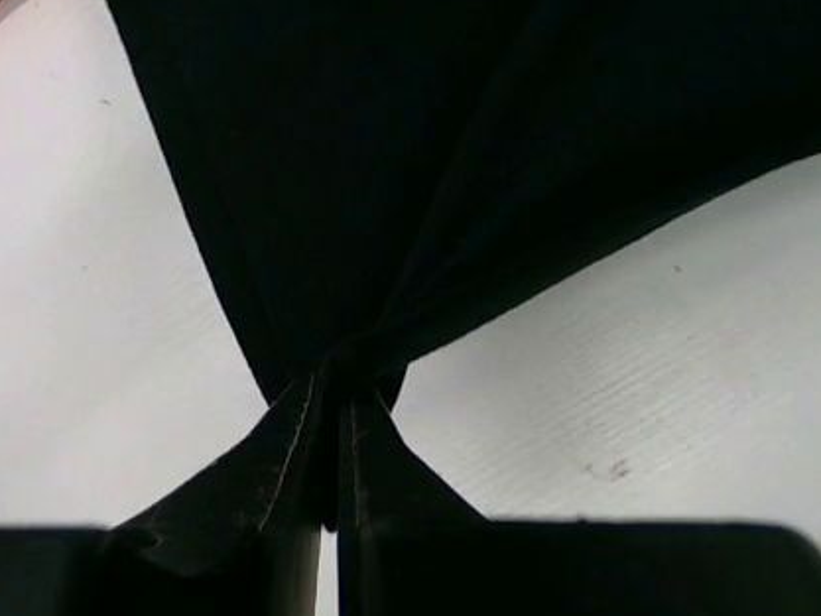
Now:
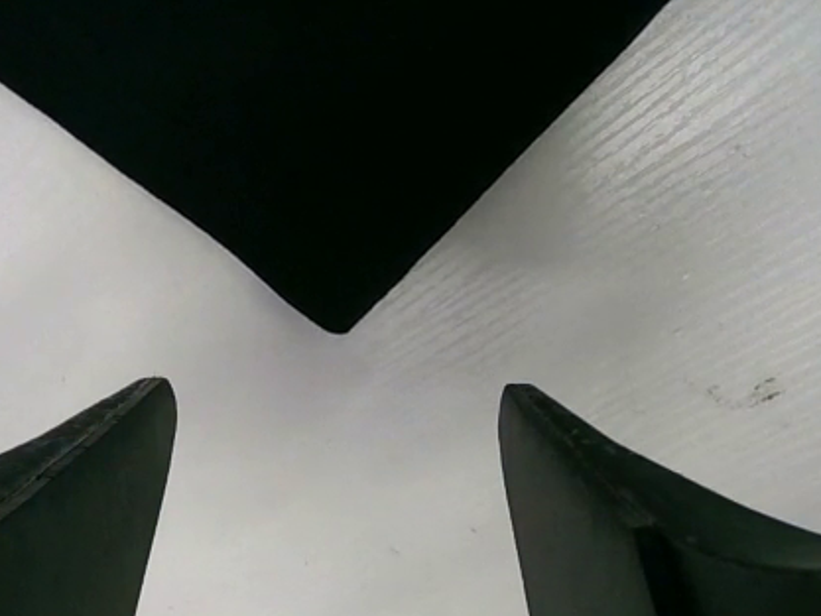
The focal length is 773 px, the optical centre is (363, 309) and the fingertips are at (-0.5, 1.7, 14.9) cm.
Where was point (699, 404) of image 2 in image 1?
[581, 477]
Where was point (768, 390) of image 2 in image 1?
[621, 469]
